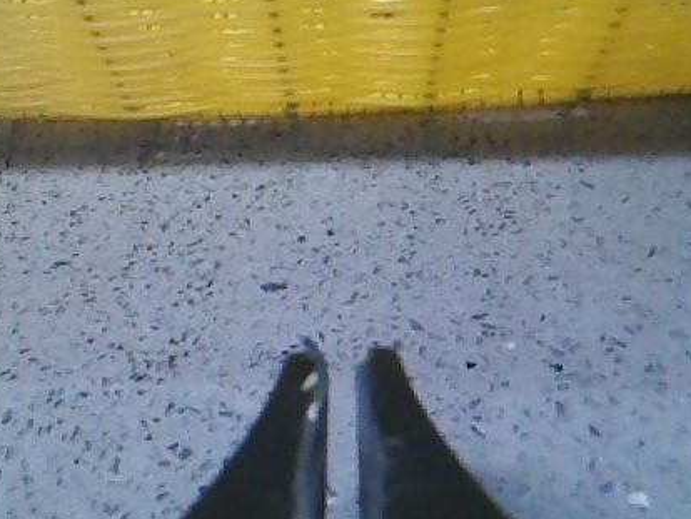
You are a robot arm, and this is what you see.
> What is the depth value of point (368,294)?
19.4 centimeters
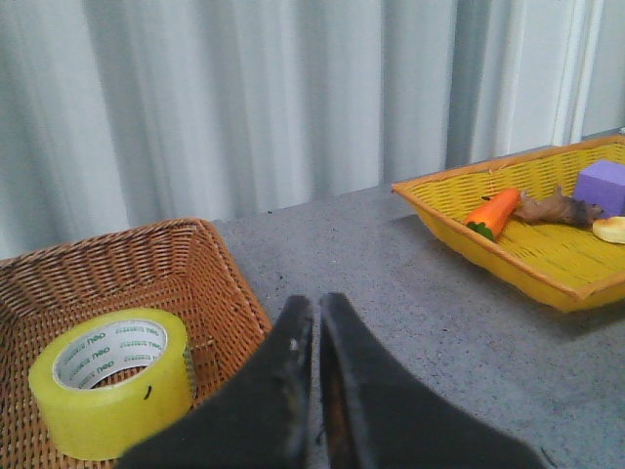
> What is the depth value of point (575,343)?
43.5 centimeters
